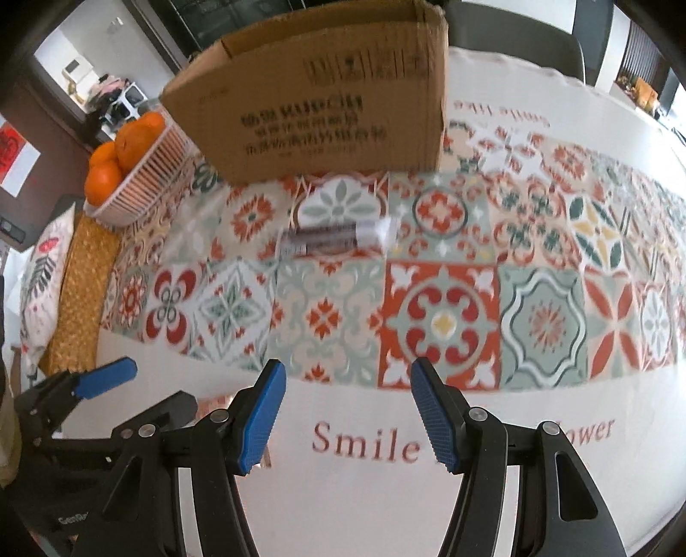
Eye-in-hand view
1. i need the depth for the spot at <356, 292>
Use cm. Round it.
Close to 21 centimeters.
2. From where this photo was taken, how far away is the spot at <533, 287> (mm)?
It's roughly 178 millimeters from the lens.
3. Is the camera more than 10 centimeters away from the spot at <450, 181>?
yep
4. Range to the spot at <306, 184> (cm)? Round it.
Its depth is about 25 centimeters.
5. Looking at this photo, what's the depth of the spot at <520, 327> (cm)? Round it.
I'd say 17 centimeters.
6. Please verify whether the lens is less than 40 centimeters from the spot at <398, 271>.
yep
